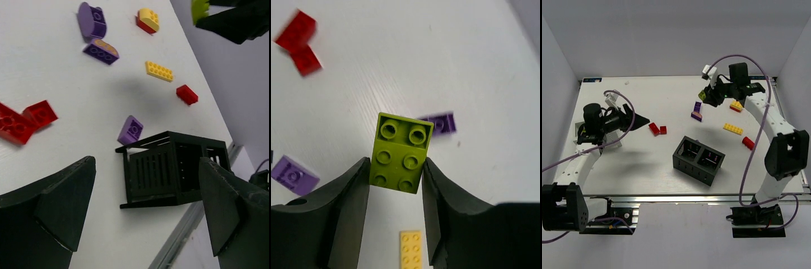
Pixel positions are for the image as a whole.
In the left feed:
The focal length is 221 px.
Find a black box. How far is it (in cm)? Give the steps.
Pixel: (169, 168)
Endpoints: (171, 132), (176, 205)
Span in the image = sqrt((176 - 171)^2 + (205 - 132)^2) = 73 px
Real span: about 10.5 cm
Distance = focal length * real span / span in the image = 221 * 10.5 / 73 = 31.8 cm
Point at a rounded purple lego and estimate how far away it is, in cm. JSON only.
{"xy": [93, 19], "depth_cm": 40.3}
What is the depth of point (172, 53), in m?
0.66
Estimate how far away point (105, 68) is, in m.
0.45
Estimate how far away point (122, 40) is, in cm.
50.6
